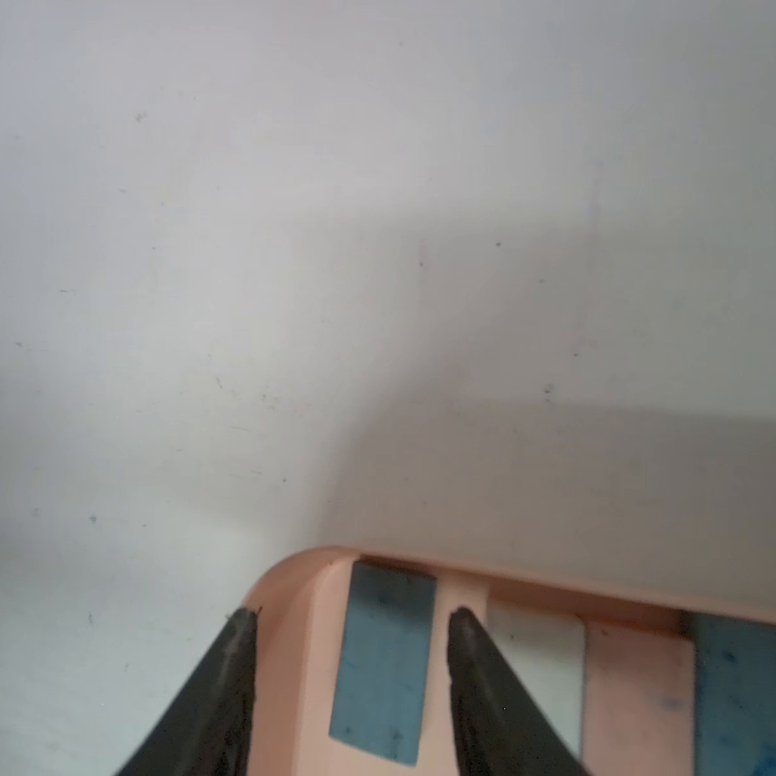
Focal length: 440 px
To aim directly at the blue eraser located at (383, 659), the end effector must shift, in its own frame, down.
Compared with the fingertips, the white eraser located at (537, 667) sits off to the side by 0.048 metres right.
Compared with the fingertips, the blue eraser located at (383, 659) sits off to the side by 0.008 metres right.
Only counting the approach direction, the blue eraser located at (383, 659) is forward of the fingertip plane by 0.014 metres.
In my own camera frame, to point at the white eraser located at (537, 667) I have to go down.
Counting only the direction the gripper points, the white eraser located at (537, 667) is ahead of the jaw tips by 0.009 metres.
